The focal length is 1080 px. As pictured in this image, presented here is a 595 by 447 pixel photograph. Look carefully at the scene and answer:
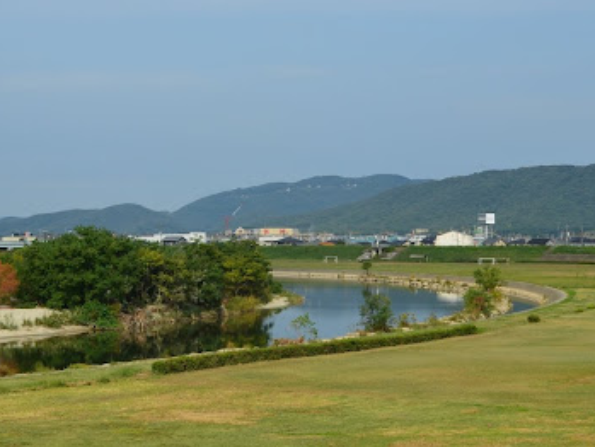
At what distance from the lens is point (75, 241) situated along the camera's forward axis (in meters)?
76.9

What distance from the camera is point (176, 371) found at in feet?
124

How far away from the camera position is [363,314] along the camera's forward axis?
64331mm

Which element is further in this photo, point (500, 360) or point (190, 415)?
point (500, 360)

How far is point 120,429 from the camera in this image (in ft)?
83.8

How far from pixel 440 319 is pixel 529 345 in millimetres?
23751

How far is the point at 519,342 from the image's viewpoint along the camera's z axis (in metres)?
47.1

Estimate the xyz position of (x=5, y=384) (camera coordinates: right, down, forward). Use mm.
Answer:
(-9323, 5160, 34264)

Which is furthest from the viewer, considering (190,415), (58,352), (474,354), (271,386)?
(58,352)

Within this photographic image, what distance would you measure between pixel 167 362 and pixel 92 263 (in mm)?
38186

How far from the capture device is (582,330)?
2037 inches

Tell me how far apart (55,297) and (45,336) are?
8064 millimetres

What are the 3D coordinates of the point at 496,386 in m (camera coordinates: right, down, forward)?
(5.81, 4.75, 32.04)

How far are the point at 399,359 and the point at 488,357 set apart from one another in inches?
130

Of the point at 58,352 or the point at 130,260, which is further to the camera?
the point at 130,260

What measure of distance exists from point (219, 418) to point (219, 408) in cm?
186

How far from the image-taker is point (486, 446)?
22.1 metres

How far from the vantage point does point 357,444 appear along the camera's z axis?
2286 centimetres

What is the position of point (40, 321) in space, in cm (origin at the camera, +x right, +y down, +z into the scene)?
(-1670, 638, 6948)

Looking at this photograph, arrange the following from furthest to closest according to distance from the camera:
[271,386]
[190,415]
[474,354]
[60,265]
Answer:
[60,265]
[474,354]
[271,386]
[190,415]

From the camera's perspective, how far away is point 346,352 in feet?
146

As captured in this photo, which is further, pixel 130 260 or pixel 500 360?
pixel 130 260

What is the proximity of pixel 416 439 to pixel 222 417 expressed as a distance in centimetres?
595
